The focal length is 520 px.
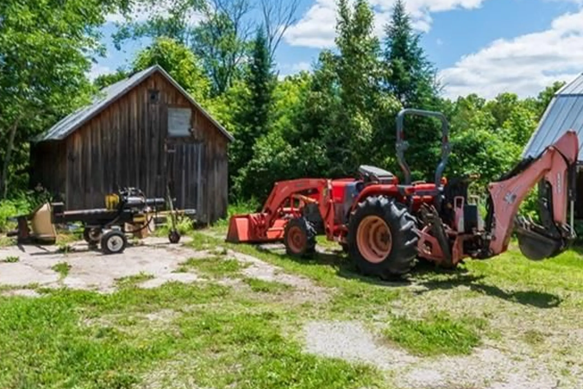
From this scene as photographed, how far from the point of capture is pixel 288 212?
1048 cm

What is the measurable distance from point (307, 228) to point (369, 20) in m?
8.31

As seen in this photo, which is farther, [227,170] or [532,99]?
[532,99]

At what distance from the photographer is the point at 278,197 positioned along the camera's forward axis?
34.7 ft

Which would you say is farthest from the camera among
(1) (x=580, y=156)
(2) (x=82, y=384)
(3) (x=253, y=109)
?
(3) (x=253, y=109)

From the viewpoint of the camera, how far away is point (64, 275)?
7944 millimetres

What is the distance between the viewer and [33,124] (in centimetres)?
1501

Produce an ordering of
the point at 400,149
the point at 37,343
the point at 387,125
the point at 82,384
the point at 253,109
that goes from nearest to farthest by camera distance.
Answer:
the point at 82,384
the point at 37,343
the point at 400,149
the point at 387,125
the point at 253,109

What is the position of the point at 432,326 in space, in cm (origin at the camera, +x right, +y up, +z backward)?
(144, -133, -540)

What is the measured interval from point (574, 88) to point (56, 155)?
1408 centimetres

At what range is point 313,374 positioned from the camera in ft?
13.8

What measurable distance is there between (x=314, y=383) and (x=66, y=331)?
2627 millimetres

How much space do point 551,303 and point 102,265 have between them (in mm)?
6693

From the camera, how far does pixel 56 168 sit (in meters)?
13.7

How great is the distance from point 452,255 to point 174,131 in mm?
9070

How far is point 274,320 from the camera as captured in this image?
5.70 m

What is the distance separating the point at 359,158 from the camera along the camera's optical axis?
15.3 m

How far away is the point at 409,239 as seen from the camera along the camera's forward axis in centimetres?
722

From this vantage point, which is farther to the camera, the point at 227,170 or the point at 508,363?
the point at 227,170

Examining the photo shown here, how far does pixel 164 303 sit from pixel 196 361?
1990 mm

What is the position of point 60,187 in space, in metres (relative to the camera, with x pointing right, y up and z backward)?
(-5.85, 0.21, -13.36)

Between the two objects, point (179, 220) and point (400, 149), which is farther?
point (179, 220)

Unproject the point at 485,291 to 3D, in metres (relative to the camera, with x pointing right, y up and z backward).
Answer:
(2.58, -1.27, -6.98)
